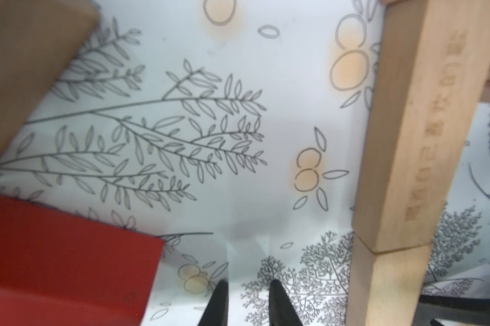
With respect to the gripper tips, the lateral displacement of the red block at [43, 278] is 0.049 metres to the left.
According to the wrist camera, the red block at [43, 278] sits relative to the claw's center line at 0.042 metres up.
